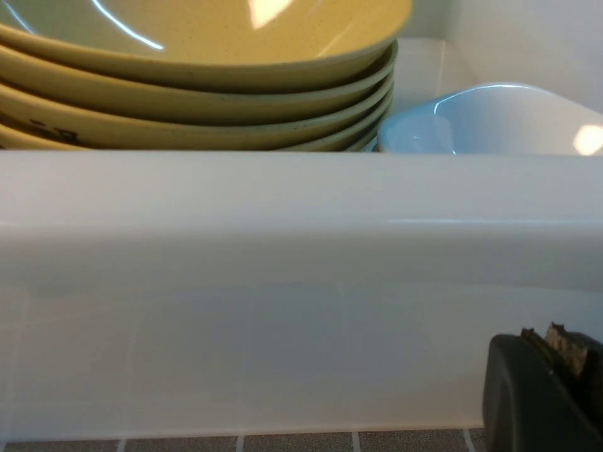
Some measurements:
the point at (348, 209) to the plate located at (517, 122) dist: 20 cm
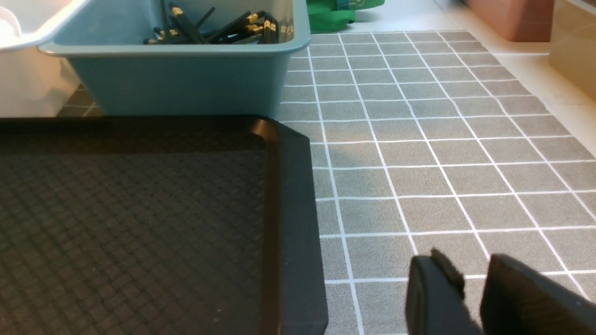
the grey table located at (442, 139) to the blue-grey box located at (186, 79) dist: 26 cm
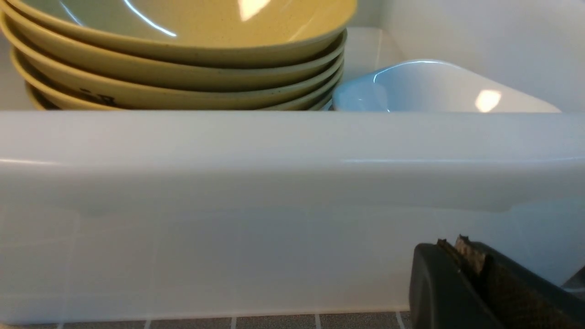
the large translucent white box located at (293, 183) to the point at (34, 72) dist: 19 cm
